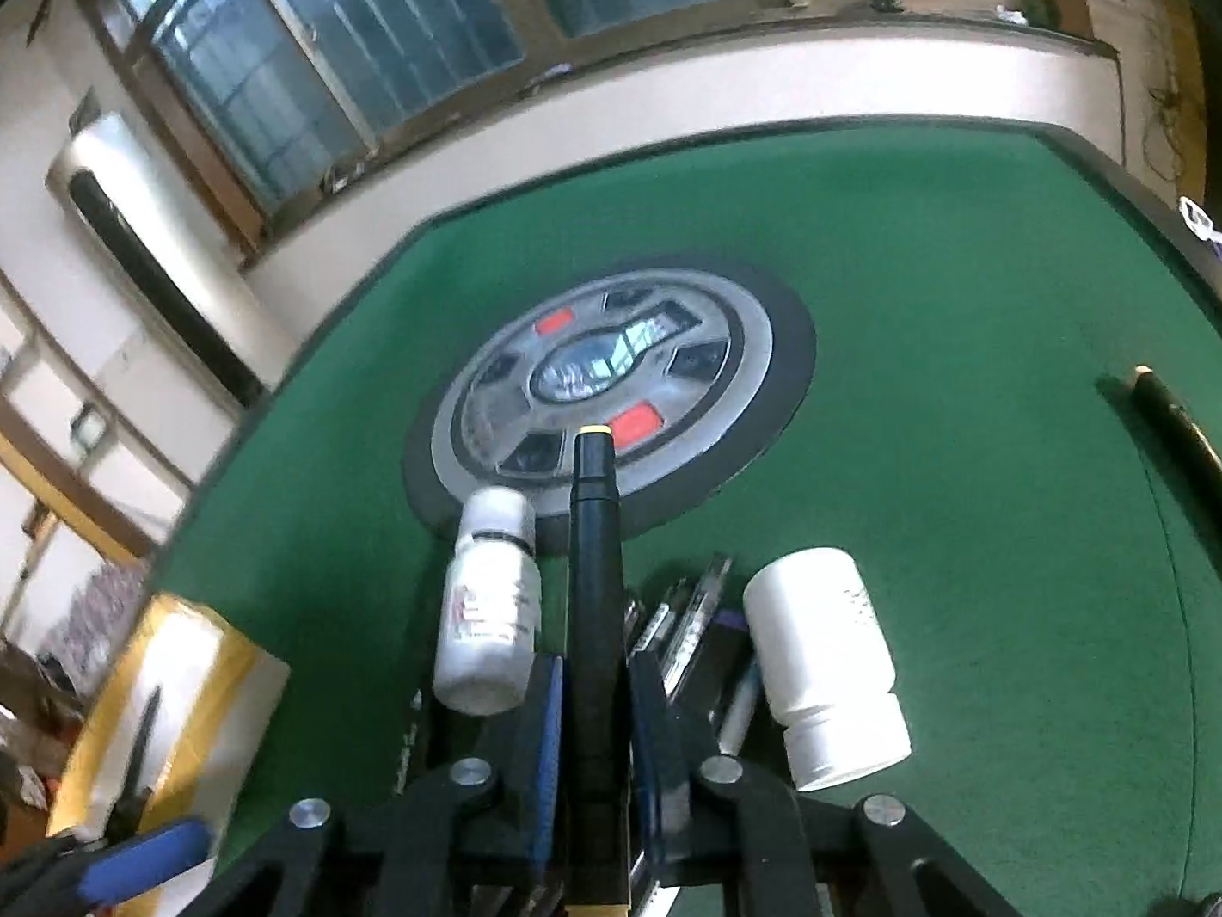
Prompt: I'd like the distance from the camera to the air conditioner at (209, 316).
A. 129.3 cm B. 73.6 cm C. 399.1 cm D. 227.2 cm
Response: A.

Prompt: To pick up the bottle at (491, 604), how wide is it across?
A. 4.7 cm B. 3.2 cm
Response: B.

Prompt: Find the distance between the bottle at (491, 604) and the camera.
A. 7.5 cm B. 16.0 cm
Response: B.

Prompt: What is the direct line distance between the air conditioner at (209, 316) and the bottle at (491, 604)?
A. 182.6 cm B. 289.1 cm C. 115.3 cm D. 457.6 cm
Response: A.

